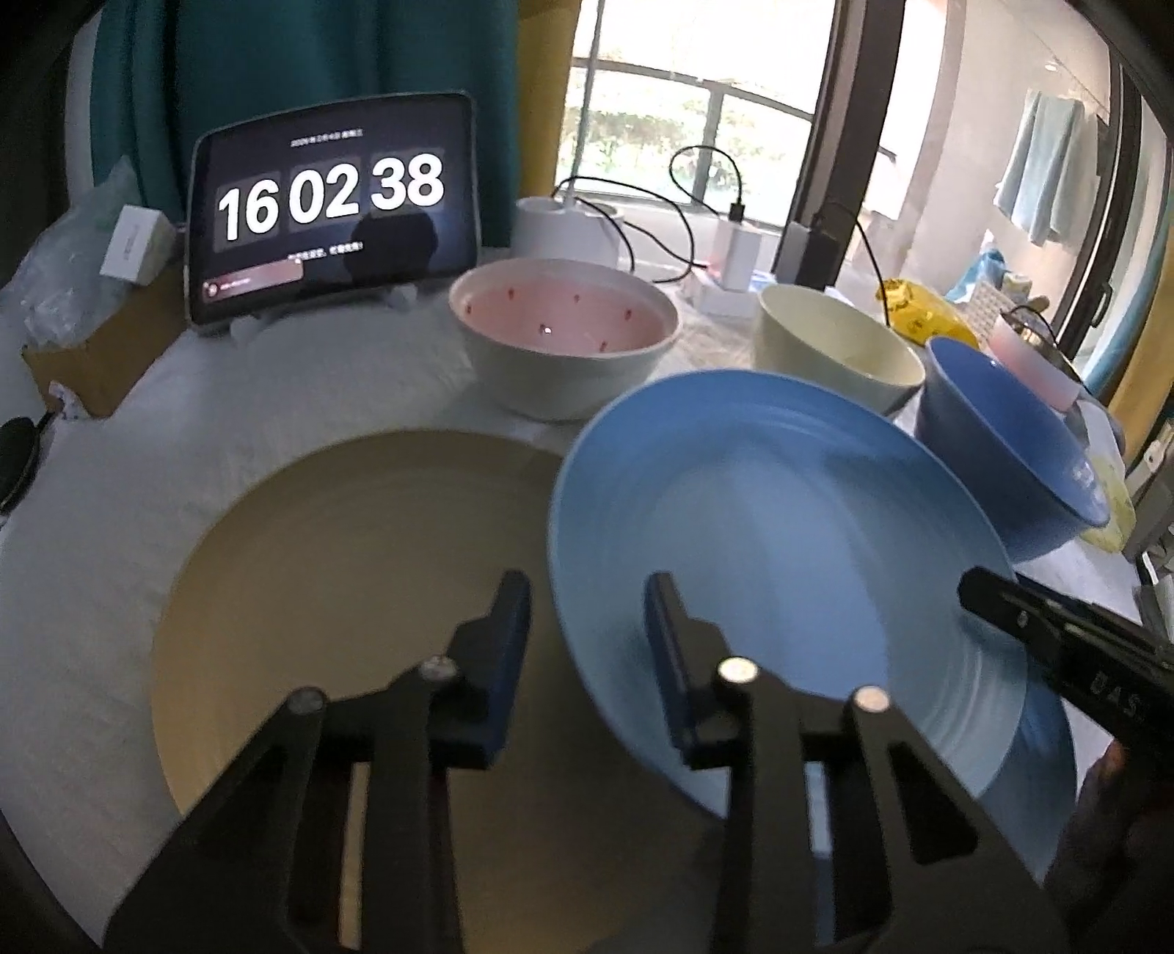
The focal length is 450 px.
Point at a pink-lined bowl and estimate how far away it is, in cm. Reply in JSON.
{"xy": [561, 322], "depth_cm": 26.8}
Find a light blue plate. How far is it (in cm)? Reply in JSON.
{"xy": [792, 551], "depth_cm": 16.6}
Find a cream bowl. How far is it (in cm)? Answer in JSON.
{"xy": [830, 343], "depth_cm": 27.6}
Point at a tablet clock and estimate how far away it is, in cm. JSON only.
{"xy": [329, 206], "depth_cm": 25.6}
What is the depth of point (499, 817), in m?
0.103
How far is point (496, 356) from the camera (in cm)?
18.4
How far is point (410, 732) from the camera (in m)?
0.062
